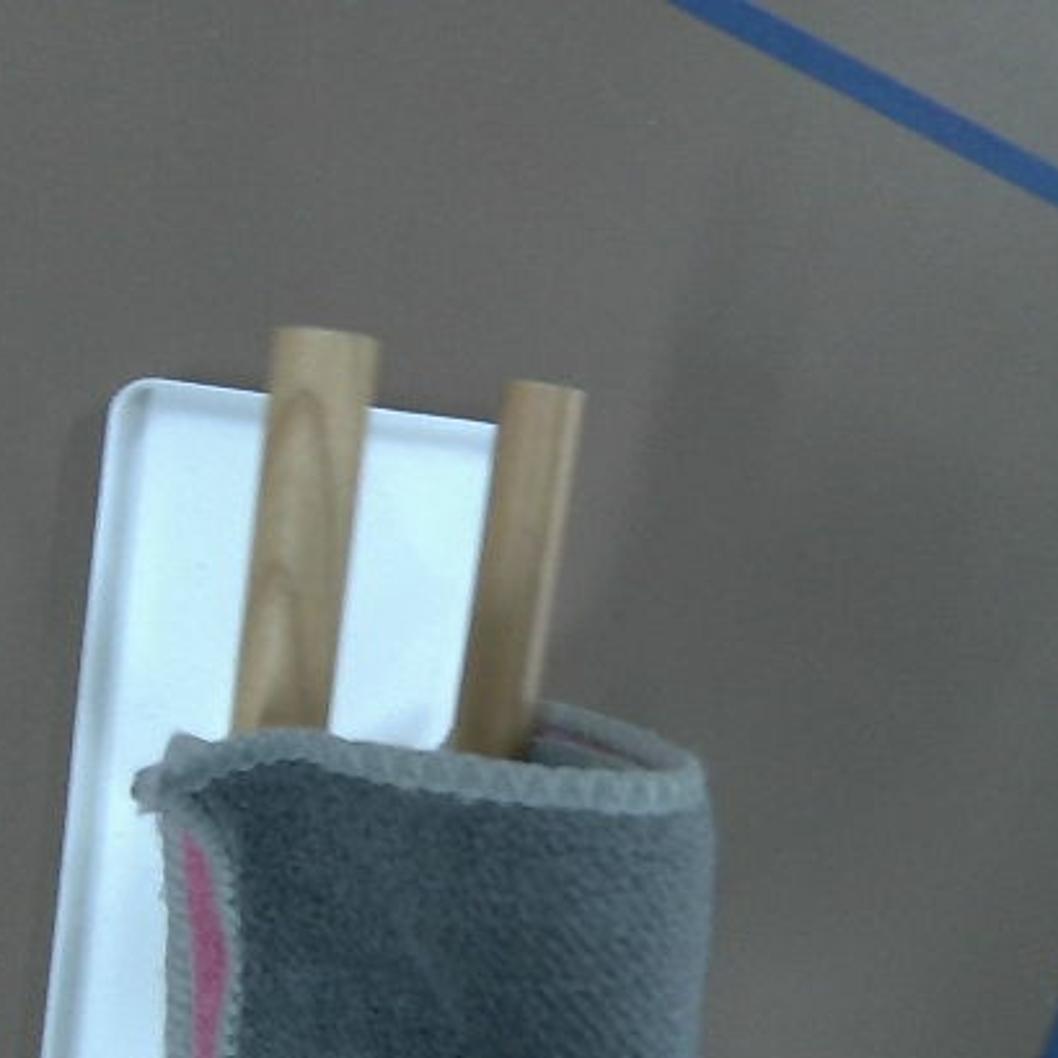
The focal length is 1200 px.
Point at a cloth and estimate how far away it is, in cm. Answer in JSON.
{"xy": [435, 950], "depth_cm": 13.0}
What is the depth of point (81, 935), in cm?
28.4
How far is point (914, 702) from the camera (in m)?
0.33
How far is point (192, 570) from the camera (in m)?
0.28
